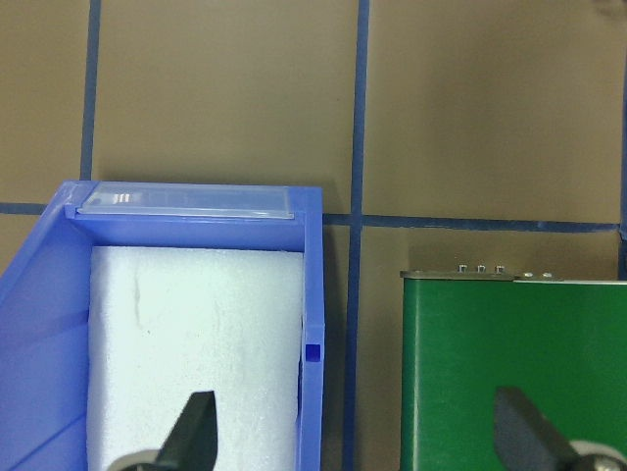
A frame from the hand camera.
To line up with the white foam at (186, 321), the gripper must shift left.
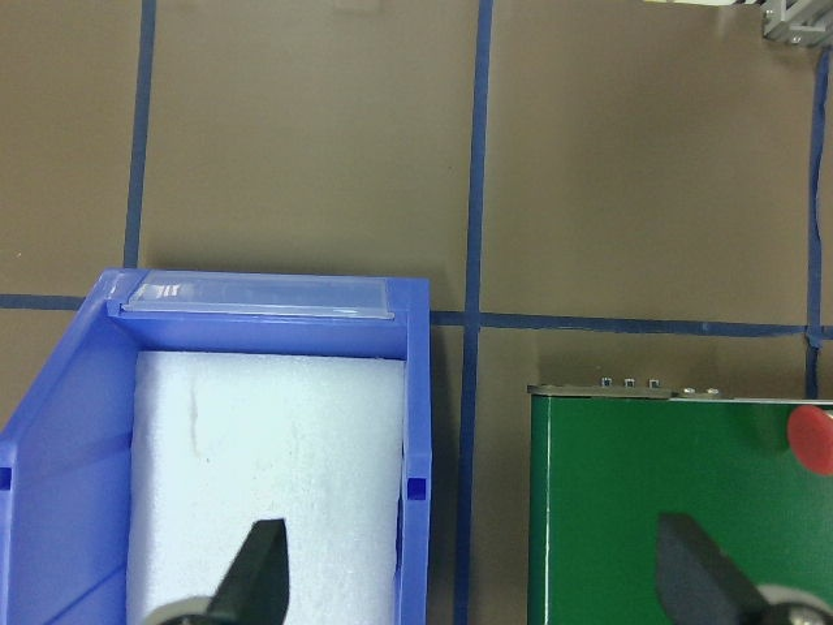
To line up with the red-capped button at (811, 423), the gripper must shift right.
